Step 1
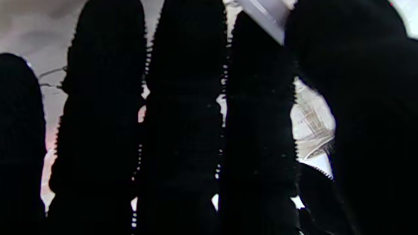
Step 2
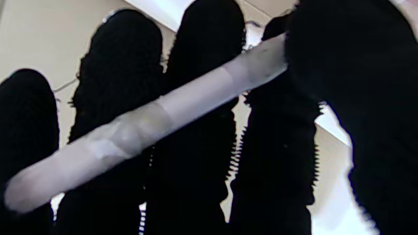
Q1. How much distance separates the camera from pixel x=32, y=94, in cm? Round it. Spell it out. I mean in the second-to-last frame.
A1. nine centimetres

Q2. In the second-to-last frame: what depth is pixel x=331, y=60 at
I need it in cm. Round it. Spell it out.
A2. seven centimetres

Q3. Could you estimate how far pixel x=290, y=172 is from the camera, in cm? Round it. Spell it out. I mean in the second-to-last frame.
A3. eleven centimetres

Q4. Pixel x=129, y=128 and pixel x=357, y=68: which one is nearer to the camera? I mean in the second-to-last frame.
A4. pixel x=357, y=68

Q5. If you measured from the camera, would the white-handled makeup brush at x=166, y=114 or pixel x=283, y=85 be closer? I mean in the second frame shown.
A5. the white-handled makeup brush at x=166, y=114

